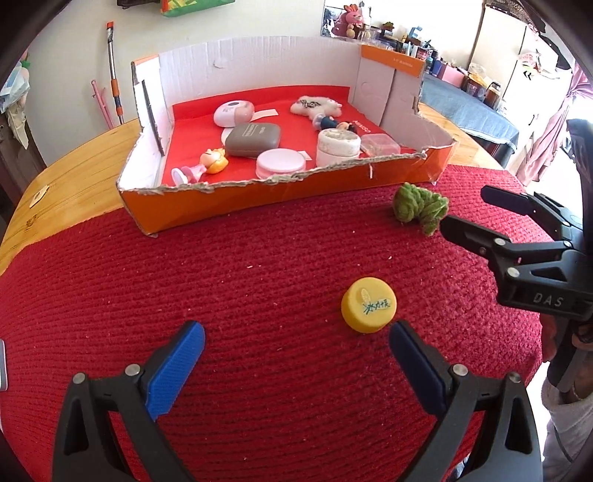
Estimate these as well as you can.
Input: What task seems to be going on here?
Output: Picking up small items, perhaps to sort into the box
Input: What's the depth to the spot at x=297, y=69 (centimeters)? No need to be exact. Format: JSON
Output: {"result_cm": 23}
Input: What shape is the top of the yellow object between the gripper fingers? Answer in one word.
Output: Round
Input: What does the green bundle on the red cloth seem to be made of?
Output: Yarn or soft cord
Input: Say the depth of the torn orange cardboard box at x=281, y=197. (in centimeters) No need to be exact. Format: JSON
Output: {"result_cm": 15}
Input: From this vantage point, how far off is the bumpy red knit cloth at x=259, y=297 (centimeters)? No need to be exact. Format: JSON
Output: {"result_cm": 12}
